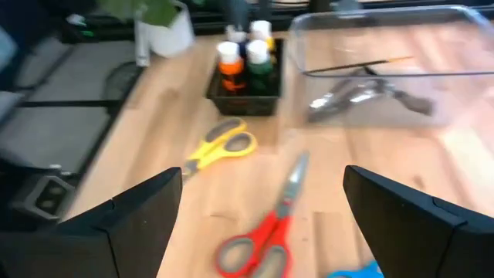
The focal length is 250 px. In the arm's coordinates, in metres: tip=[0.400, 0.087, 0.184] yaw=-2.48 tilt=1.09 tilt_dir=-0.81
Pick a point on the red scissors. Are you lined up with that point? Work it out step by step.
Red scissors: at (266, 232)
Going straight down, the gripper lands: below the picture
Offset right in the picture ≈ -0.019 m
Offset up in the picture ≈ 0.045 m
Picture right, in the arm's axes = (cos(yaw), sin(yaw)) = (cos(-2.48), sin(-2.48)) = (-0.789, -0.614)
Picture up, in the arm's axes = (-sin(yaw), cos(yaw)) = (0.614, -0.789)
Move = offset right × picture right + offset up × picture up = -0.019 × (-0.789, -0.614) + 0.045 × (0.614, -0.789) = (0.043, -0.024) m
Goal = tip + move = (0.400, 0.087) + (0.043, -0.024) = (0.443, 0.063) m
Distance to move = √(0.043² + (-0.024)²) = 0.049 m
Lined up (within 0.02 m)? 0.049 ≥ 0.02, so no
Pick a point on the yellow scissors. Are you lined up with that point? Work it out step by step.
Yellow scissors: at (220, 147)
Going straight down, the gripper lands: below the picture
Offset right in the picture ≈ -0.079 m
Offset up in the picture ≈ 0.168 m
Picture right, in the arm's axes = (cos(yaw), sin(yaw)) = (cos(-2.48), sin(-2.48)) = (-0.789, -0.614)
Picture up, in the arm's axes = (-sin(yaw), cos(yaw)) = (0.614, -0.789)
Move = offset right × picture right + offset up × picture up = -0.079 × (-0.789, -0.614) + 0.168 × (0.614, -0.789) = (0.165, -0.084) m
Goal = tip + move = (0.400, 0.087) + (0.165, -0.084) = (0.565, 0.003) m
Distance to move = √(0.165² + (-0.084)²) = 0.185 m
Lined up (within 0.02 m)? 0.185 ≥ 0.02, so no
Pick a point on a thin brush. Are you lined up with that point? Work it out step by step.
Thin brush: at (363, 64)
Going straight down, the gripper lands: below the picture
Offset right in the picture ≈ 0.161 m
Offset up in the picture ≈ 0.319 m
Picture right, in the arm's axes = (cos(yaw), sin(yaw)) = (cos(-2.48), sin(-2.48)) = (-0.789, -0.614)
Picture up, in the arm's axes = (-sin(yaw), cos(yaw)) = (0.614, -0.789)
Move = offset right × picture right + offset up × picture up = 0.161 × (-0.789, -0.614) + 0.319 × (0.614, -0.789) = (0.069, -0.351) m
Goal = tip + move = (0.400, 0.087) + (0.069, -0.351) = (0.469, -0.264) m
Distance to move = √(0.069² + (-0.351)²) = 0.358 m
Lined up (within 0.02 m)? 0.358 ≥ 0.02, so no
